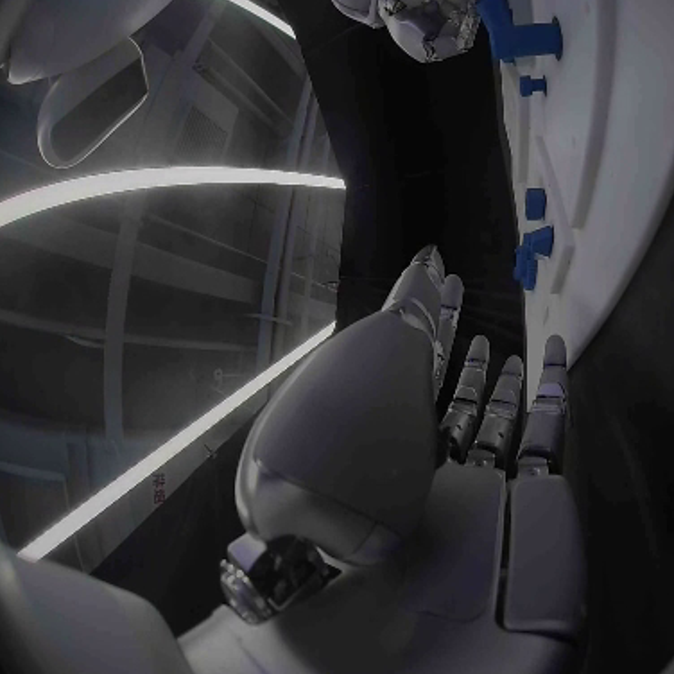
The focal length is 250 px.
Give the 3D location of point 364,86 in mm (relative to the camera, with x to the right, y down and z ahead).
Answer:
(122, -1159, 1091)

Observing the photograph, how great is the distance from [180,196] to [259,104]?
1.434m

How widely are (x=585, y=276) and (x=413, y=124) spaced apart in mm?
1450

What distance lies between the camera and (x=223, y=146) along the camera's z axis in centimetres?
217.6

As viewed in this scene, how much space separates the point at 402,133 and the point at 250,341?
87.92 inches

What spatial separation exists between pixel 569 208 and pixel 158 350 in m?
2.522

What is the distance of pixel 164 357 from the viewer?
6.398 ft

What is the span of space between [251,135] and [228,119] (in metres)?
0.342

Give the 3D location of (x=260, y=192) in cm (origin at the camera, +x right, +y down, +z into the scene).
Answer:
(-89.0, -125.9, 245.9)

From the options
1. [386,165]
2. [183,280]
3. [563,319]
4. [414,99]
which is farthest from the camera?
[183,280]

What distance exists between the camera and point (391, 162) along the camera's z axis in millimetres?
1390

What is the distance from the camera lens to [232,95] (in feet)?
6.760

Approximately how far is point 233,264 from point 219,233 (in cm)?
29.9

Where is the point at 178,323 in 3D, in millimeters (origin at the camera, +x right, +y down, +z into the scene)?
(-1456, -59, 1986)

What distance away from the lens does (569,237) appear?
0.096m

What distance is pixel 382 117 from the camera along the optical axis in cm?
118.8

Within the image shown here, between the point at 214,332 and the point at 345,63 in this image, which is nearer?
the point at 345,63

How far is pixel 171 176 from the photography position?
1.181 m

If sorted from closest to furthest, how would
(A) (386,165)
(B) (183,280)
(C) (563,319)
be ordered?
(C) (563,319) < (A) (386,165) < (B) (183,280)

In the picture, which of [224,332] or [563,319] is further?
[224,332]

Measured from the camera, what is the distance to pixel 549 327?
0.151 meters

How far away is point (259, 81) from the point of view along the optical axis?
2.243m

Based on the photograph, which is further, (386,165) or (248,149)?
(248,149)
